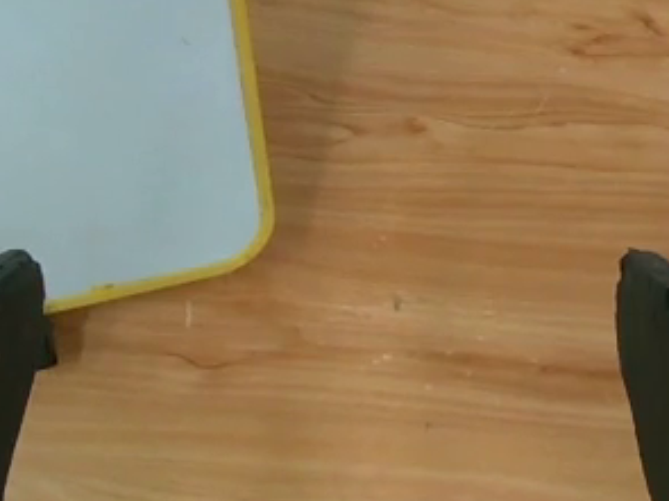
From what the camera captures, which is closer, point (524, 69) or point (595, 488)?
point (595, 488)

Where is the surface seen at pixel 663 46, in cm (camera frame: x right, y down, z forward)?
(17.0, -10.5, 49.0)

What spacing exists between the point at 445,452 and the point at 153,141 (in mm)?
179

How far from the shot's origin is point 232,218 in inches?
15.56

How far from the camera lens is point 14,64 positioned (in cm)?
33.4

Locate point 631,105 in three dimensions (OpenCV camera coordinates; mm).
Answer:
(149, -73, 478)

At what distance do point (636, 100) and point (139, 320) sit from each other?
0.859ft

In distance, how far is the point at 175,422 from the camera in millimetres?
415

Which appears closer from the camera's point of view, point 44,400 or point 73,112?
point 73,112

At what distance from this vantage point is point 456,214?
1.486 feet

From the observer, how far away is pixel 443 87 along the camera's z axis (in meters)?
0.47

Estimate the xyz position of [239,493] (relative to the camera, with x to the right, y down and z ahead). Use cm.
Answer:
(-3.8, 9.7, 41.0)

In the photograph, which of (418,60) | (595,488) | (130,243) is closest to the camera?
(130,243)

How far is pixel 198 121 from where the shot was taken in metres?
0.36

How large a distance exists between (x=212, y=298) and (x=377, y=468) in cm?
10.1

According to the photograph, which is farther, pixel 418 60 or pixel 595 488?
pixel 418 60

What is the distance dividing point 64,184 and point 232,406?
0.12 m

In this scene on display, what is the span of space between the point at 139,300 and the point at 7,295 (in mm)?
294

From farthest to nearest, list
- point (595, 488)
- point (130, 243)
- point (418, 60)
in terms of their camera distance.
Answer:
point (418, 60) > point (595, 488) > point (130, 243)

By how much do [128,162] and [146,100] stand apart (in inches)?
1.03

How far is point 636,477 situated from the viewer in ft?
1.39

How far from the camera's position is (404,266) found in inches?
17.46

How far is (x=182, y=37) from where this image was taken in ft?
1.13
